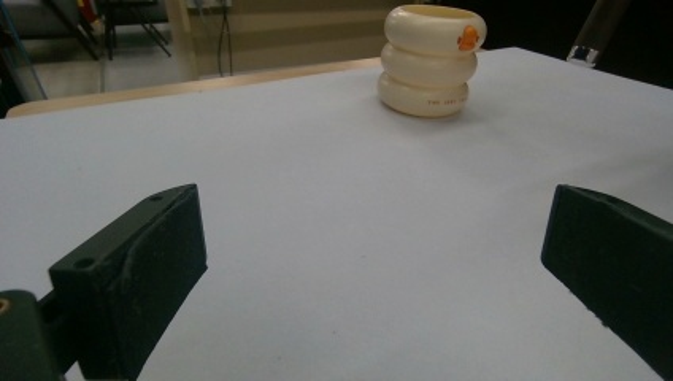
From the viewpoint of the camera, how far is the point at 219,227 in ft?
0.726

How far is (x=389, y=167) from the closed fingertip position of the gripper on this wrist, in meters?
0.184

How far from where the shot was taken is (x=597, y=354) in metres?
0.164

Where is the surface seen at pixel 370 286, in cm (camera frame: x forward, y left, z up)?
(19.0, -1.9, -5.3)

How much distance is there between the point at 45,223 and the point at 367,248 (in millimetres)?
204

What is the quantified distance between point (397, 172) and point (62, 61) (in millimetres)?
3355

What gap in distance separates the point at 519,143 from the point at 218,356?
32.2 centimetres

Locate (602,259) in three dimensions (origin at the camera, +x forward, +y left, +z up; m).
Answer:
(0.079, -0.061, -0.016)

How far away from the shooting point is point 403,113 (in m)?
0.380

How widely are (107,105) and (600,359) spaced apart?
0.452 m

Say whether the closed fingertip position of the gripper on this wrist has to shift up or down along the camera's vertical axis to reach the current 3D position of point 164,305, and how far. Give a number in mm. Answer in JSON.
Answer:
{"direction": "down", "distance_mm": 22}

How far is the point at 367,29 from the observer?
65.72 inches

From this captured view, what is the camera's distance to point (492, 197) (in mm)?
263

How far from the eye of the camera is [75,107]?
0.407 meters

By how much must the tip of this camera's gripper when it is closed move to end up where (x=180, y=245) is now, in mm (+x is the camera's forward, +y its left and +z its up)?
(-34, 45, -10)

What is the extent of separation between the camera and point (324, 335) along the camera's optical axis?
16.5 centimetres

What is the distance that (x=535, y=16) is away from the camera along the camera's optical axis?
83.6cm

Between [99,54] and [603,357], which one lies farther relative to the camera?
[99,54]

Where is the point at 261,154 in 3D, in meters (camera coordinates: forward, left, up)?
(0.296, 0.065, 0.031)

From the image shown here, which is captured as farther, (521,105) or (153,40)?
(153,40)

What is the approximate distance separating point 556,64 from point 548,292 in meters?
0.531

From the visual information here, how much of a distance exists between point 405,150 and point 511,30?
2.692ft

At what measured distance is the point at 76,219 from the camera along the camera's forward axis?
21.9 cm

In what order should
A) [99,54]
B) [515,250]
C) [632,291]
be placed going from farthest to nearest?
1. [99,54]
2. [515,250]
3. [632,291]

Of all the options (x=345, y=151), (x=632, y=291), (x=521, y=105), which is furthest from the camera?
(x=521, y=105)

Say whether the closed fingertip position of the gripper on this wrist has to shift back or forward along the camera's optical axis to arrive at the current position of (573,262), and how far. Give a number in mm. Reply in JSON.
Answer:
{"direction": "back", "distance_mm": 26}

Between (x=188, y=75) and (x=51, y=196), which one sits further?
(x=188, y=75)
